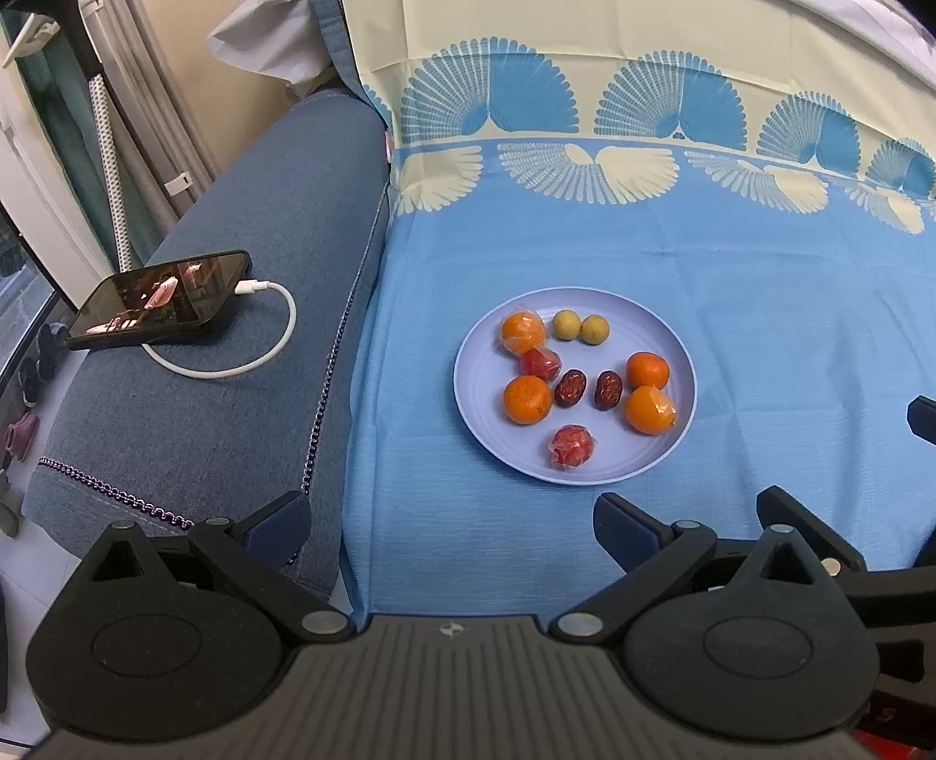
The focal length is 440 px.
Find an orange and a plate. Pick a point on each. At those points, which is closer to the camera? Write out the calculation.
Orange: pixel (527, 399), depth ≈ 32.4 cm
Plate: pixel (485, 368), depth ≈ 37.0 cm
Compare the depths: 32.4 < 37.0
Closer to the camera: orange
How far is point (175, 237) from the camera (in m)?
0.321
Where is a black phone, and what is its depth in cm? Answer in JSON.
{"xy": [174, 299], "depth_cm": 24.2}
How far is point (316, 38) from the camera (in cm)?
48.9
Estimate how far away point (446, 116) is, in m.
0.549
